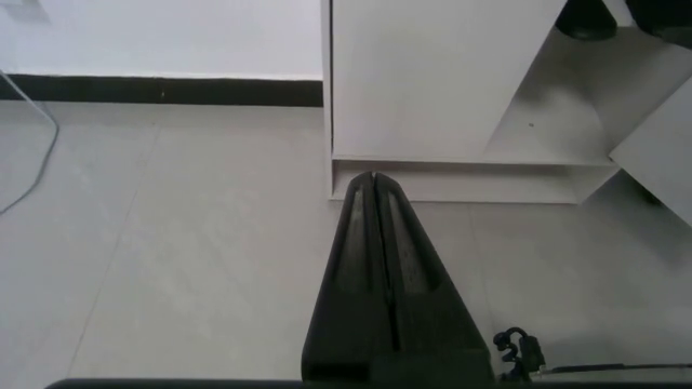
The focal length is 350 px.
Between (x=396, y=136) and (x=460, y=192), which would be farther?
(x=460, y=192)

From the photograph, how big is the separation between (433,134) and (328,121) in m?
0.173

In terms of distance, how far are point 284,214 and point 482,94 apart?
1.407ft

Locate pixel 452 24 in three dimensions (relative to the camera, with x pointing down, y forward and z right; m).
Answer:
(-0.212, 0.419, 0.131)

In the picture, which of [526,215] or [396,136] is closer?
[396,136]

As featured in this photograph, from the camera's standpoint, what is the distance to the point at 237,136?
0.821 meters

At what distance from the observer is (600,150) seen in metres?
0.650

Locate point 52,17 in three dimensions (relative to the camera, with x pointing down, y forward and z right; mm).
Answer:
(-365, 695, -576)

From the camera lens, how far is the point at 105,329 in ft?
1.945

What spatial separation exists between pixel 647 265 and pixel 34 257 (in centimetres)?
119.4

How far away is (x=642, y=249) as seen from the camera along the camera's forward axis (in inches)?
28.56

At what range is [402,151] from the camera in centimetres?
60.9

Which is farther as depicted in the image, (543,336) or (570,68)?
(570,68)

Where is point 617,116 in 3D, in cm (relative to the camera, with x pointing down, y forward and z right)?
(-15.5, 63.4, 50.1)

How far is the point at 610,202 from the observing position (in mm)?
780

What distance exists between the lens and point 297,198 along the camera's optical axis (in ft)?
2.450

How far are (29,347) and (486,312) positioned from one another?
30.52 inches

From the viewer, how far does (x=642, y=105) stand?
1.897 ft

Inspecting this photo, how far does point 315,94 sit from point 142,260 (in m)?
0.517

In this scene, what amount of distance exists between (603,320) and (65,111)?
48.67 inches

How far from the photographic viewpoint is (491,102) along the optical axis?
521 millimetres
